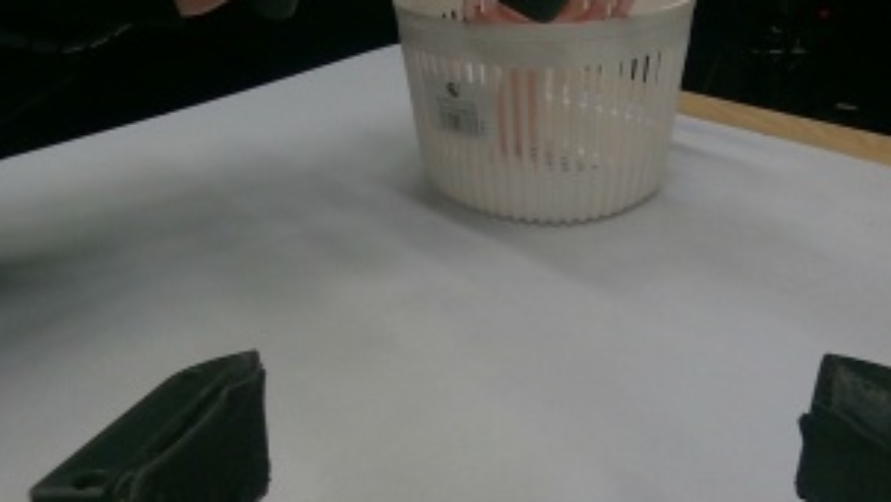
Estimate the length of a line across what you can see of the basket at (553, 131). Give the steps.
Real size: about 13.5 cm
Edge pixels: (414, 110), (674, 110)
Size in the image = 674 - 414 = 260 px
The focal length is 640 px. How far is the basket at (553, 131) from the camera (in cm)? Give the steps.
Distance = focal length * real size / size in the image = 640 * 13.5 / 260 = 33.2 cm
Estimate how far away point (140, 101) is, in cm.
59.1
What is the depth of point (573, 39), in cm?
28.1
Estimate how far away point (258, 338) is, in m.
0.286
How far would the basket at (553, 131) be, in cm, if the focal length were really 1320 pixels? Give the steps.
Distance = focal length * real size / size in the image = 1320 * 13.5 / 260 = 68.5 cm
